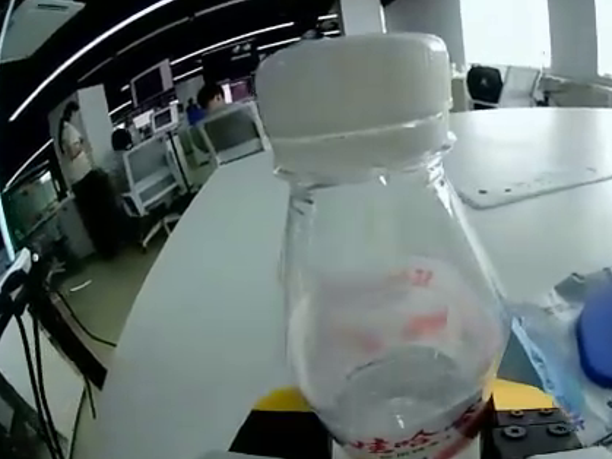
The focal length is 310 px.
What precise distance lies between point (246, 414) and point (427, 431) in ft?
0.528

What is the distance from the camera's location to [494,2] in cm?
243.4

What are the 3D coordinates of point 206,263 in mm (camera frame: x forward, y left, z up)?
(382, 129, -41)

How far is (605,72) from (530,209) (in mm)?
2719

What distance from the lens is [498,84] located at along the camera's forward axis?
1.766m

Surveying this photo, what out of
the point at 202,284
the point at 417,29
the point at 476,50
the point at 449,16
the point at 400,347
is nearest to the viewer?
the point at 400,347

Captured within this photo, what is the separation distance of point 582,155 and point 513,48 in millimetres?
3295

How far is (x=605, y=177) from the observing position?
30.3 cm

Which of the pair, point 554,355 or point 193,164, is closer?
point 554,355

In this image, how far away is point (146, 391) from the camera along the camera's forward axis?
0.223 meters

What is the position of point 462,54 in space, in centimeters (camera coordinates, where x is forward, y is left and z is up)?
(345.0, -198.7, 253.9)

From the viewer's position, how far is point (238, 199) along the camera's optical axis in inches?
22.11

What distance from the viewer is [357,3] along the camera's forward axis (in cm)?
440.9

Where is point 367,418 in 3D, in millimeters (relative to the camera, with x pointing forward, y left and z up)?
(59, -11, -42)

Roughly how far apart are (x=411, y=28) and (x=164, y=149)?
14.969 feet

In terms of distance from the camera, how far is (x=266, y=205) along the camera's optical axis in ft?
1.611

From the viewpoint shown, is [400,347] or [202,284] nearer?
[400,347]

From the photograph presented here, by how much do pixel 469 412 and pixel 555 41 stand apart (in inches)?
131.62

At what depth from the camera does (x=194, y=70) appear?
4.546 m

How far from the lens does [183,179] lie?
9.884 feet

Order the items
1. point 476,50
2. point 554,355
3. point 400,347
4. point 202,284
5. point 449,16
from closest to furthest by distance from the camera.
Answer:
point 400,347 → point 554,355 → point 202,284 → point 476,50 → point 449,16

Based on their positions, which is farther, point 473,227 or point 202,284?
point 202,284

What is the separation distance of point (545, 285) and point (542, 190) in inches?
7.83
